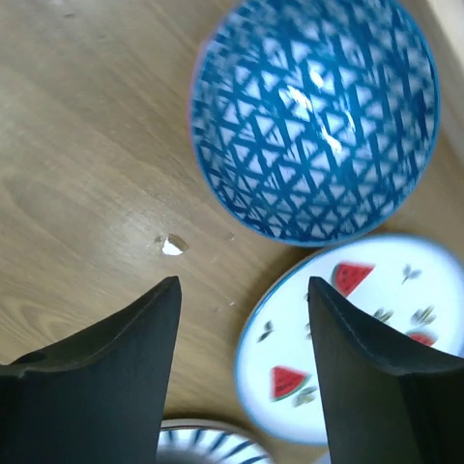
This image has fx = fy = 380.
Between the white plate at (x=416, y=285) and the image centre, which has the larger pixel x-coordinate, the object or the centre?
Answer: the object
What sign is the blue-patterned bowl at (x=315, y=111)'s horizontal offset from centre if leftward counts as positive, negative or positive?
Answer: negative
